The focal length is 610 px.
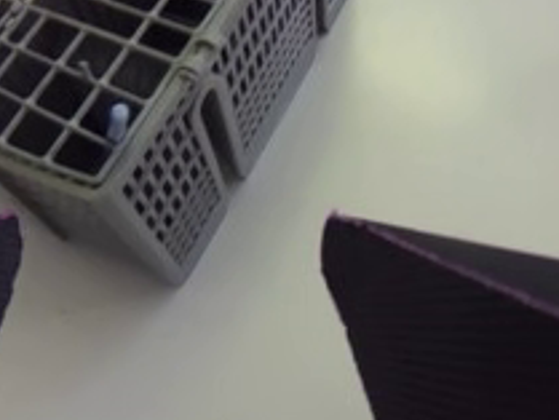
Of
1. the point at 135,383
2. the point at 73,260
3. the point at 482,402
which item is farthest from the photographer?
the point at 73,260

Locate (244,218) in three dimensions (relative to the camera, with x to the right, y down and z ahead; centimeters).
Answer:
(-1.7, 0.4, 29.6)

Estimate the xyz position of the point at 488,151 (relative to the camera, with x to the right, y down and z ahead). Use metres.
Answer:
(0.108, -0.026, 0.299)

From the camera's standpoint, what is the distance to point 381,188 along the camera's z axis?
296 mm

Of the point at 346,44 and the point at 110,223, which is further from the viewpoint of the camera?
the point at 346,44

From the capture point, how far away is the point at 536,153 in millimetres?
297

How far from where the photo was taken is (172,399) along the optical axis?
0.264 metres

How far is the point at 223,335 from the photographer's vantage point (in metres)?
0.275

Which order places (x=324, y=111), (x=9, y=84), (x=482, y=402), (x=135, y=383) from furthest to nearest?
(x=324, y=111) → (x=135, y=383) → (x=9, y=84) → (x=482, y=402)

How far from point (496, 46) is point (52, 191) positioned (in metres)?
0.253

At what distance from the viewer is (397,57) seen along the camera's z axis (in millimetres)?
324

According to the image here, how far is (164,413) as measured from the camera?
0.262m

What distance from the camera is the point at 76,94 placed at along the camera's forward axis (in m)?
0.200

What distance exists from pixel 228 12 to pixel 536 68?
19.8 centimetres

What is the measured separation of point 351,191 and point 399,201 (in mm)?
24

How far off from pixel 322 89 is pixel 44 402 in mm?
213

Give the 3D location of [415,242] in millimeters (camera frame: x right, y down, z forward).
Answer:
(20, 5, 89)

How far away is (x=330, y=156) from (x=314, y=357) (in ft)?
0.328

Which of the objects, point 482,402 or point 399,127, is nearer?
point 482,402

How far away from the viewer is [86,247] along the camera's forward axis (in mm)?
294

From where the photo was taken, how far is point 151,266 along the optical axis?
0.257 metres

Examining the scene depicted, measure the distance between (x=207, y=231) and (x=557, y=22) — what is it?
0.775ft
